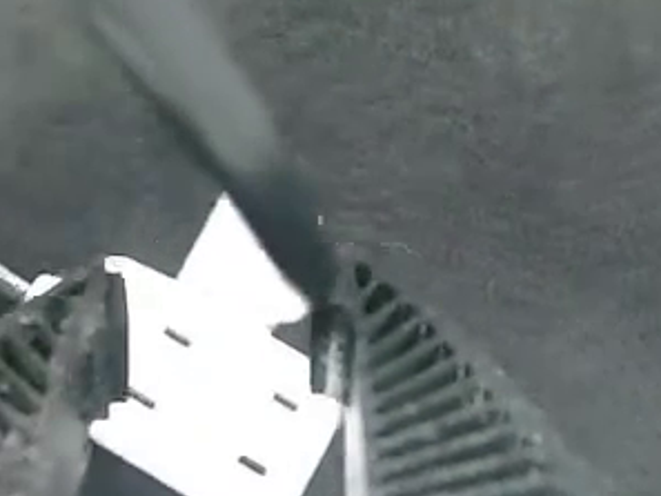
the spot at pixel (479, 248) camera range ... 21.0 centimeters
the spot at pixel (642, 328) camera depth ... 21.4 centimeters
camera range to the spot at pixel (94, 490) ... 18.4 centimeters
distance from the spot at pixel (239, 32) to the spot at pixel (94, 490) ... 9.5 centimeters
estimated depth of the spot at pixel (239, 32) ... 20.9 centimeters
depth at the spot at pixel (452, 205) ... 21.1 centimeters
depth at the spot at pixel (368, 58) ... 21.4 centimeters
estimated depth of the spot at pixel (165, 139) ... 20.1 centimeters
